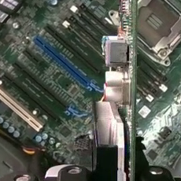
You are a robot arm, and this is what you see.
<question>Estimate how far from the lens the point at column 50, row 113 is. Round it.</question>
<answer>Roughly 0.39 m from the viewpoint.</answer>
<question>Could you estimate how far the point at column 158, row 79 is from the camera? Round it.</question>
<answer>It's about 0.40 m away.</answer>
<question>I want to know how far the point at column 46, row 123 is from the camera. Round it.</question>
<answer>That's 0.40 m.</answer>
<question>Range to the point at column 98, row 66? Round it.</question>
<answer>I'd say 0.39 m.</answer>
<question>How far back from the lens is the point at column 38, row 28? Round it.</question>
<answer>Somewhere near 0.39 m.</answer>
